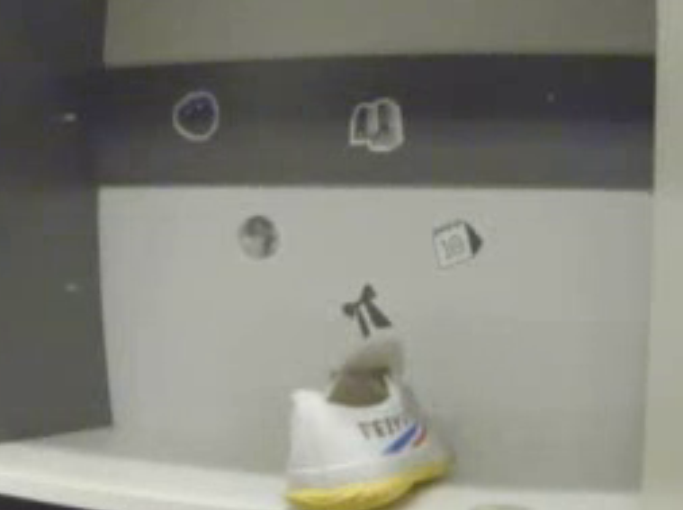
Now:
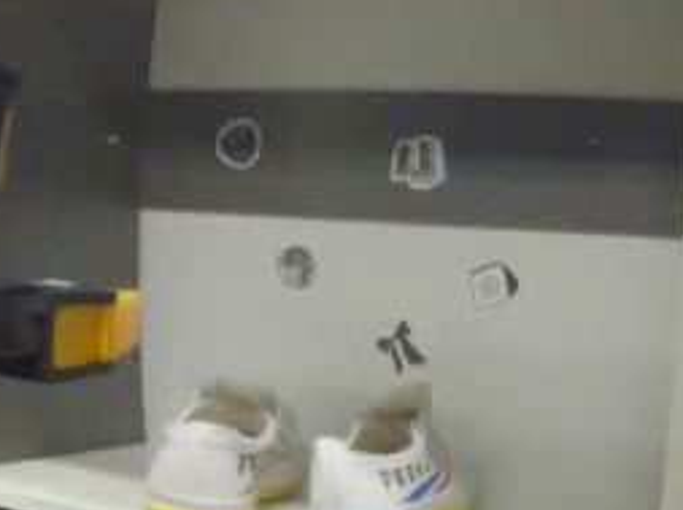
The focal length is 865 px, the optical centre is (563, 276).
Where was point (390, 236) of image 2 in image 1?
[351, 200]
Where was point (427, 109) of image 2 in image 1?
[384, 73]
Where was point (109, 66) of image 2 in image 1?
[63, 44]
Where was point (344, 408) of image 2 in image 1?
[315, 370]
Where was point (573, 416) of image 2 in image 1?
[543, 373]
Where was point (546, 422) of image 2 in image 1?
[517, 380]
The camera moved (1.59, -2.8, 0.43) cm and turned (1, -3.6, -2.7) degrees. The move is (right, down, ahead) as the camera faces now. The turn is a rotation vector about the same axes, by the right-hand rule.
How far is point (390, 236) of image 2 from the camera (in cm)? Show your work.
Match in image 1: (351, 200)
Lens distortion: too large to triangulate
Estimated depth ≈ 71.3 cm
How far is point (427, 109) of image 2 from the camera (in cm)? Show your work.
Match in image 1: (384, 73)
Lens distortion: too large to triangulate
Estimated depth ≈ 69.8 cm
